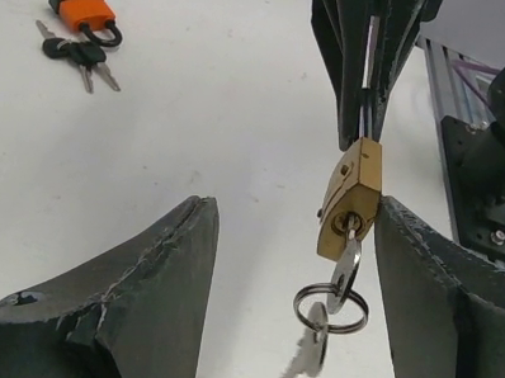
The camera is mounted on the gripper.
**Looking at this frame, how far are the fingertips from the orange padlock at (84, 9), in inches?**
14.8 inches

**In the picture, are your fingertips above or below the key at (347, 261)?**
Above

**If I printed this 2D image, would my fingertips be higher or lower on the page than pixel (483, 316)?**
Higher

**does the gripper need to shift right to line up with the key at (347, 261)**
Yes

